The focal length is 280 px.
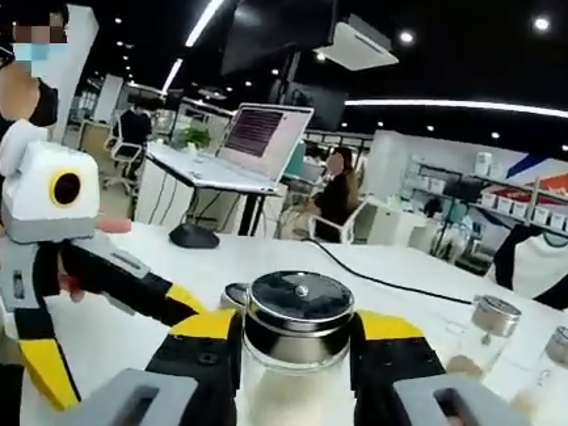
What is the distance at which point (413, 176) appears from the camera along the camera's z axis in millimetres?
5055

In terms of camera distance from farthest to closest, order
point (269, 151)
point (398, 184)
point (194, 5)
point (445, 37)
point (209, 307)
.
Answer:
point (398, 184) > point (194, 5) > point (445, 37) > point (269, 151) > point (209, 307)

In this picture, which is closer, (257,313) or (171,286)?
(257,313)

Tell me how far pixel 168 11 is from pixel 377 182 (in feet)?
15.793

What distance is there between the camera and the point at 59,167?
12.9 cm

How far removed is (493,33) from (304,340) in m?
3.300

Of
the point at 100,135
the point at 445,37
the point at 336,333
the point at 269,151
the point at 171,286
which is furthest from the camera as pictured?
the point at 100,135

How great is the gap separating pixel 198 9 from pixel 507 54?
161.64 inches

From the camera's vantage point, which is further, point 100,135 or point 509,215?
point 100,135

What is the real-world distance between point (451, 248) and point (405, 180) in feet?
6.563

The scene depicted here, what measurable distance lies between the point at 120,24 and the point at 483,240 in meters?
7.338

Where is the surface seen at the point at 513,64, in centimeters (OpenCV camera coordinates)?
(268.6, -167.1, 203.9)

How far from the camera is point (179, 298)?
0.183 m

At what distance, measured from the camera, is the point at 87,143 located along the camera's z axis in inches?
160.41

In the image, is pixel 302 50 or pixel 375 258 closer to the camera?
pixel 302 50

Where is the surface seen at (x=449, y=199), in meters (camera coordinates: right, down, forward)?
(2.274, -0.142, 3.340)

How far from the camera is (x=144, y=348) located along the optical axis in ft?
0.701

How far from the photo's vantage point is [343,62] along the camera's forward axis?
319.9 centimetres

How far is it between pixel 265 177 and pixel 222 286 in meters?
0.404

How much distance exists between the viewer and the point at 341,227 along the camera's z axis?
2305 millimetres

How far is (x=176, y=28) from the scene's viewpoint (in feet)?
12.147

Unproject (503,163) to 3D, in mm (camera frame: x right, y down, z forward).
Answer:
(4057, -833, 3899)

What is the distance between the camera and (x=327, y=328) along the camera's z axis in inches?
3.51
